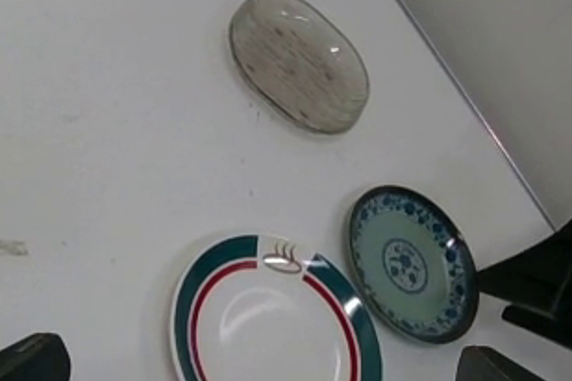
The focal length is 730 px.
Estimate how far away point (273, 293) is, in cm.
54.9
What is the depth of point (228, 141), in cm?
59.0
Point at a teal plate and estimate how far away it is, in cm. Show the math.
Location: (408, 250)
Edges: (374, 189), (450, 341)
Apparent span = sqrt((450 - 374)^2 + (341 - 189)^2) = 170 px
Actual span: about 15.0 cm
Distance = focal length * actual span / apparent span = 730 * 15.0 / 170 = 64.4 cm
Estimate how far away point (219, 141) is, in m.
0.58
